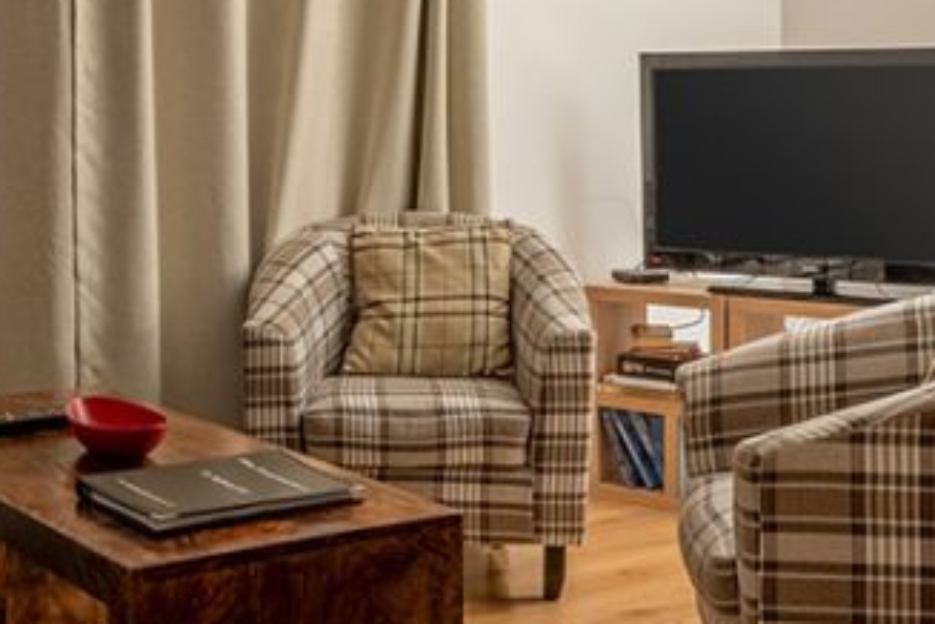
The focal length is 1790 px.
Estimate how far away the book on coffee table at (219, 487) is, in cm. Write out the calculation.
Edges: (90, 510), (341, 474)
True size ~ 34.9 cm
Size in pixels = sqrt((341 - 90)**2 + (510 - 474)**2) = 254 px
Distance from the camera = focal length * true size / size in pixels = 1790 * 34.9 / 254 = 245.9 cm
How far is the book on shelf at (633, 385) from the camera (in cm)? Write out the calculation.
Edges: (599, 384), (677, 388)
True size ~ 20.2 cm
Size in pixels = sqrt((677 - 599)**2 + (388 - 384)**2) = 78 px
Distance from the camera = focal length * true size / size in pixels = 1790 * 20.2 / 78 = 463.6 cm
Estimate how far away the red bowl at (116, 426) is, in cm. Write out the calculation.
Edges: (66, 427), (168, 427)
True size ~ 15.7 cm
Size in pixels = 168 - 66 = 102 px
Distance from the camera = focal length * true size / size in pixels = 1790 * 15.7 / 102 = 275.5 cm
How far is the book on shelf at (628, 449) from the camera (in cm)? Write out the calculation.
Edges: (632, 411), (632, 490)
True size ~ 20.6 cm
Size in pixels = 490 - 411 = 79 px
Distance from the camera = focal length * true size / size in pixels = 1790 * 20.6 / 79 = 466.8 cm
